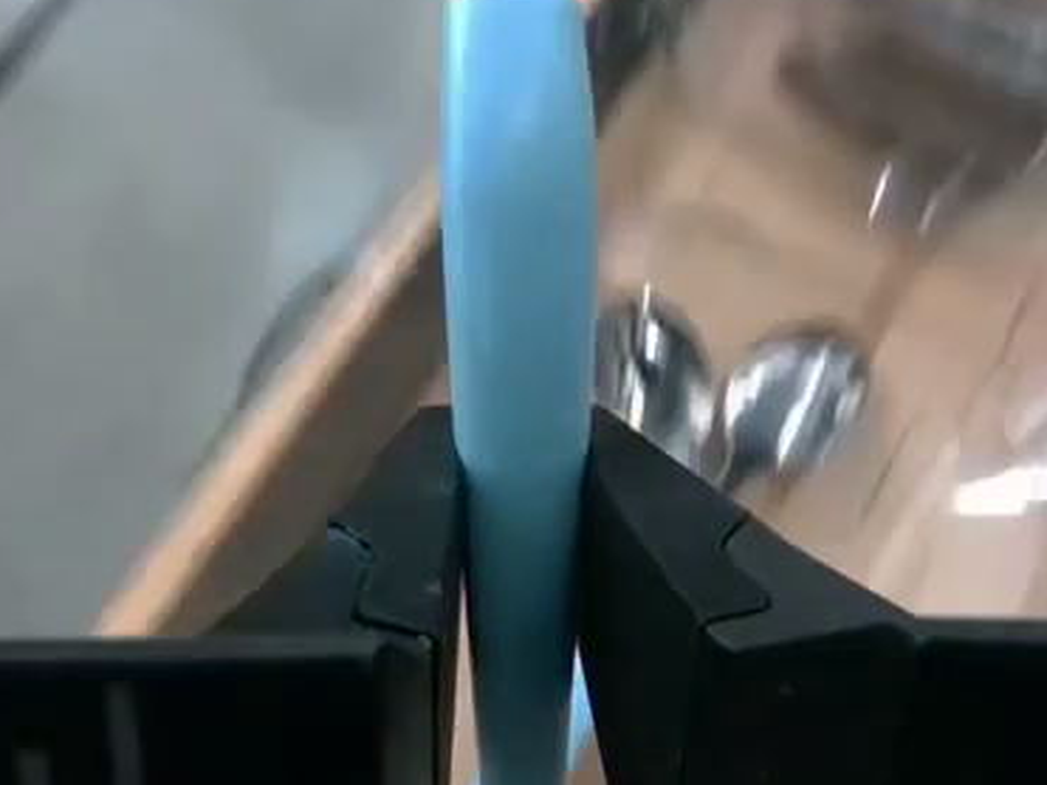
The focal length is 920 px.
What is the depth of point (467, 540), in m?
0.088
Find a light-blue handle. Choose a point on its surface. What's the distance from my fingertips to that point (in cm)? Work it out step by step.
Where the fingertips would meet: at (508, 451), depth: about 11.0 cm
Light-blue handle: at (520, 190), depth: about 8.1 cm
Ahead = object depth - fingertip depth = 8.1 - 11.0 = -2.9 cm
Right of the fingertips: about -0.2 cm
Down from the fingertips: about -2.8 cm
Distance = sqrt(ahead^2 + right^2 + down^2) = sqrt((-2.9)^2 + (-0.2)^2 + (-2.8)^2) = 4.0 cm
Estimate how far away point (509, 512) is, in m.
0.086
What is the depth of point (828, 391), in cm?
21.8
